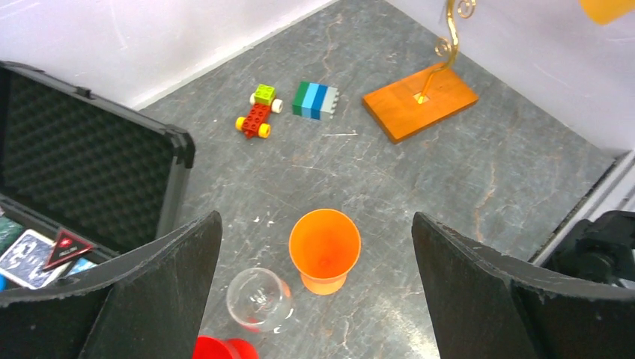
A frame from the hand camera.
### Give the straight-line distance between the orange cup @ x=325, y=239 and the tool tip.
About 30 centimetres.

